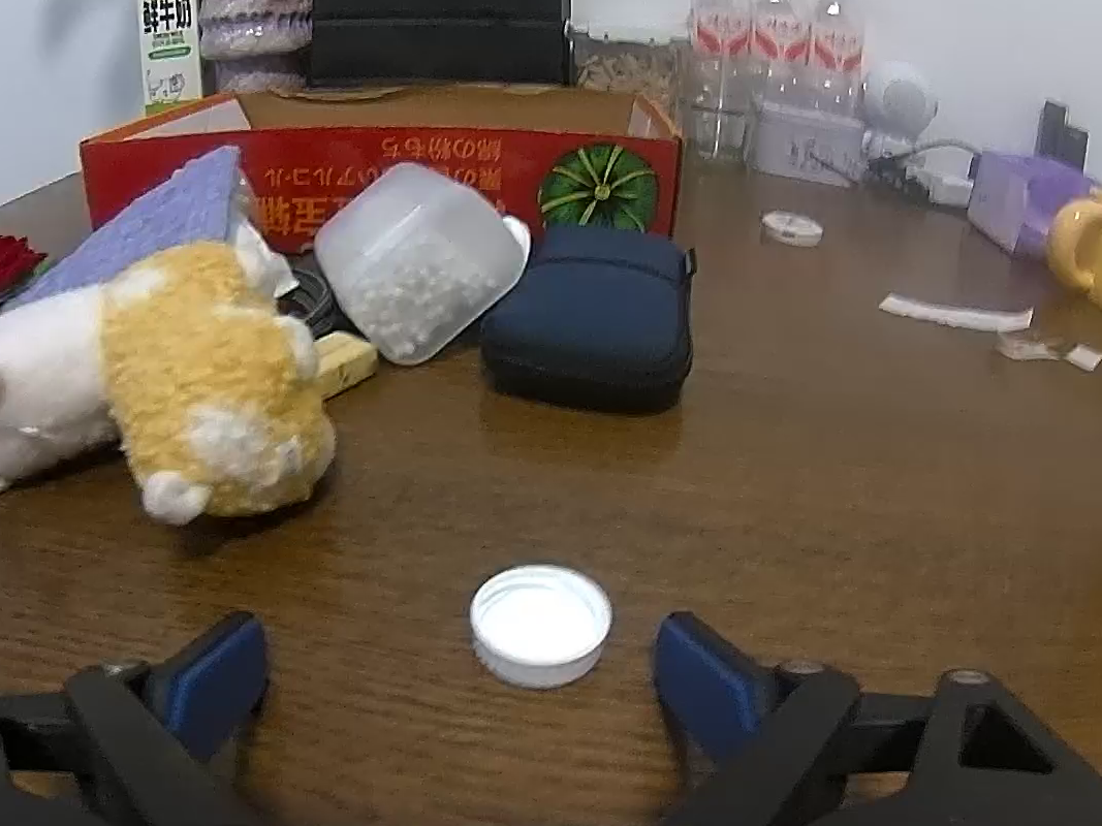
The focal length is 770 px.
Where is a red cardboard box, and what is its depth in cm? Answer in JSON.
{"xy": [551, 153], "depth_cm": 35.0}
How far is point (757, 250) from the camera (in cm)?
42.0
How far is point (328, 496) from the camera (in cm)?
21.5
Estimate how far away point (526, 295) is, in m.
0.273
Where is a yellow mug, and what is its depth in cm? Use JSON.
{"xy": [1090, 246], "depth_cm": 38.3}
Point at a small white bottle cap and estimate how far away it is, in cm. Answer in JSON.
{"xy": [539, 618], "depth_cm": 15.9}
